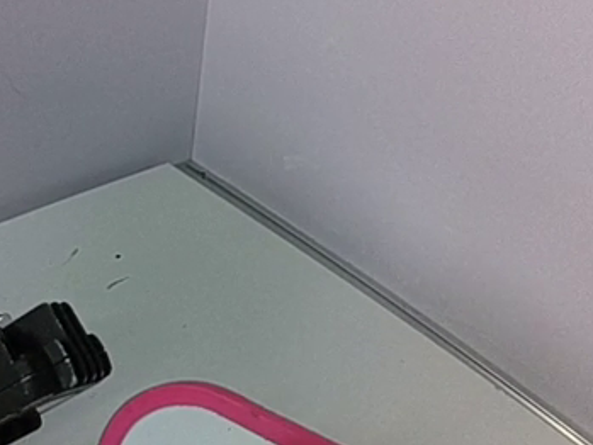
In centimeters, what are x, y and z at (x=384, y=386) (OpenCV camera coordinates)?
(7.8, 13.8, 48.4)

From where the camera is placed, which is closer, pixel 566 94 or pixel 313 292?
pixel 566 94

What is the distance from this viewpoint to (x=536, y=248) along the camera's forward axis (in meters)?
0.494

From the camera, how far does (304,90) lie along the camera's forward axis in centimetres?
61.2

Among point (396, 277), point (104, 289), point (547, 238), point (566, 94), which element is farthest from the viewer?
point (396, 277)

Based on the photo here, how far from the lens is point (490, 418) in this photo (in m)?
0.475

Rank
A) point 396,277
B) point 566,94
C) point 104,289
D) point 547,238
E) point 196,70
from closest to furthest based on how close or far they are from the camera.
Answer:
point 566,94
point 547,238
point 104,289
point 396,277
point 196,70

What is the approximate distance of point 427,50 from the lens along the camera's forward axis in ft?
1.665

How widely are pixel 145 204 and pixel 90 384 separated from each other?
20.37 inches

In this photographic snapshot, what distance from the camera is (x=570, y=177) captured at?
45.5 cm

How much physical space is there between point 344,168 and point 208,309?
0.685 ft

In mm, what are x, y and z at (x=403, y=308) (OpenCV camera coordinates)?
(111, 87, 595)

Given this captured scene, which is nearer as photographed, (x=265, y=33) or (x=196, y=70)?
(x=265, y=33)

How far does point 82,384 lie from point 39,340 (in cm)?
1.6

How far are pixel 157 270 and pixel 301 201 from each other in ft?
0.638

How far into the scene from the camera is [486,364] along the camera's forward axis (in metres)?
0.544

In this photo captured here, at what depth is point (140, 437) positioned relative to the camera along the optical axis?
0.440 ft

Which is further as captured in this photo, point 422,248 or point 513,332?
point 422,248

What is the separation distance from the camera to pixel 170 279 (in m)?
0.545

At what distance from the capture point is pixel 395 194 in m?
0.581

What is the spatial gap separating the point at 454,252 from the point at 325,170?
0.166 metres

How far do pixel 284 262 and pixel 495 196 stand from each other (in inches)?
8.77

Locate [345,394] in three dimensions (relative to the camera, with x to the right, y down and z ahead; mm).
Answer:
(43, 141, 468)
